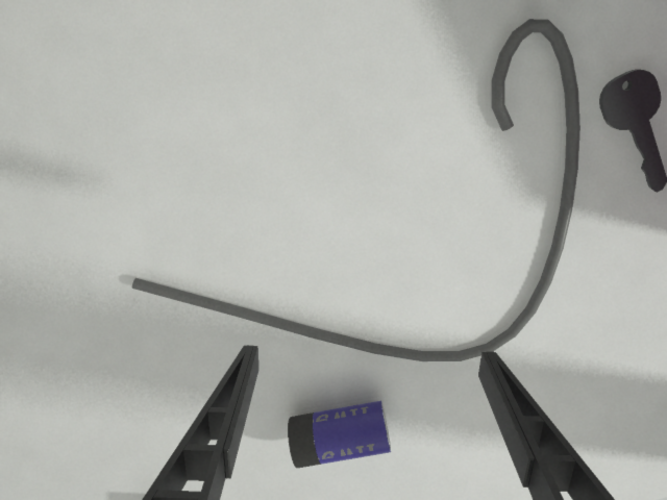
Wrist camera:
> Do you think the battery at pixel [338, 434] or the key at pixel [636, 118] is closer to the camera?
Should be the key.
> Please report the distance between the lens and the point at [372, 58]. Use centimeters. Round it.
Around 21 cm.
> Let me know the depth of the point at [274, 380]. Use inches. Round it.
Its depth is about 11 in.
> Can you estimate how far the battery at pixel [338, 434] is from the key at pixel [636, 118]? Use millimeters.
Roughly 199 mm.
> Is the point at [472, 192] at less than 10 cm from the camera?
No.
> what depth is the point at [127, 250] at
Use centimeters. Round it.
The camera is 24 cm from the point at [127, 250].
